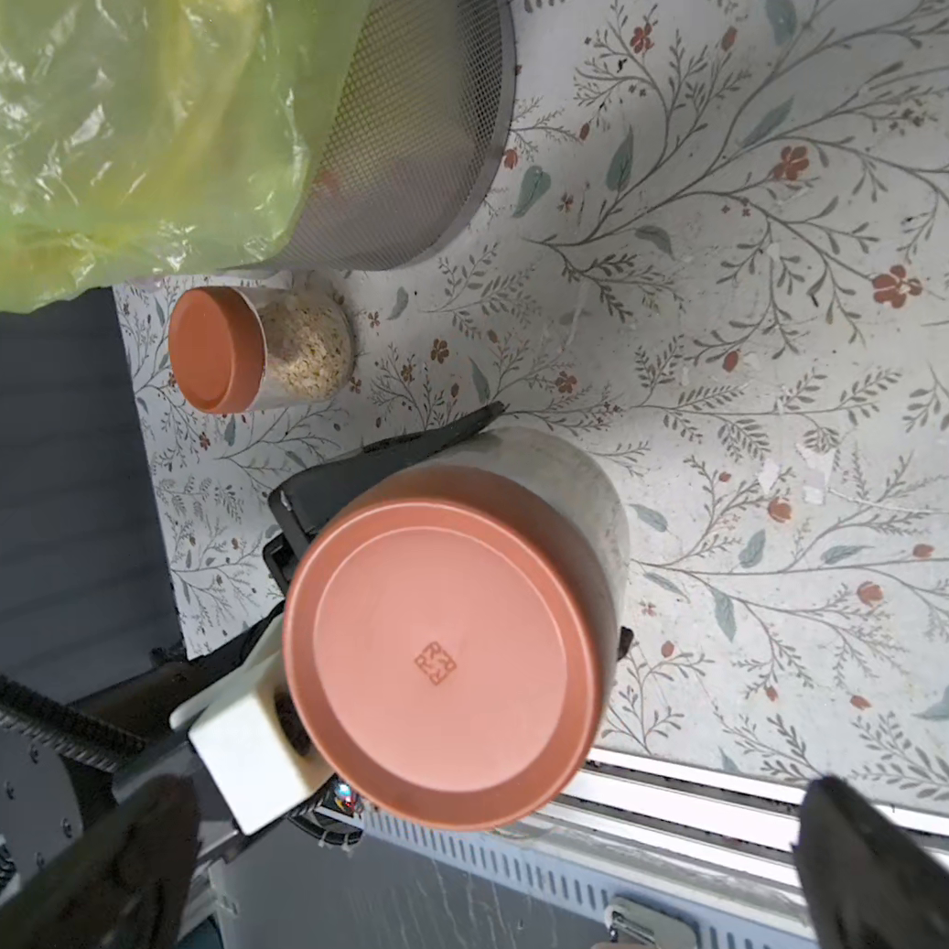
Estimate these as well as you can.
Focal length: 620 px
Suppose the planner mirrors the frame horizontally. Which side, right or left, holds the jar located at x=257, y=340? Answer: Right
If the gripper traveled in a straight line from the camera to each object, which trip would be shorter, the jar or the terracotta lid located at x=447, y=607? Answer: The terracotta lid
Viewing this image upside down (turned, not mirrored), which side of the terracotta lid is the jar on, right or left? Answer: Right
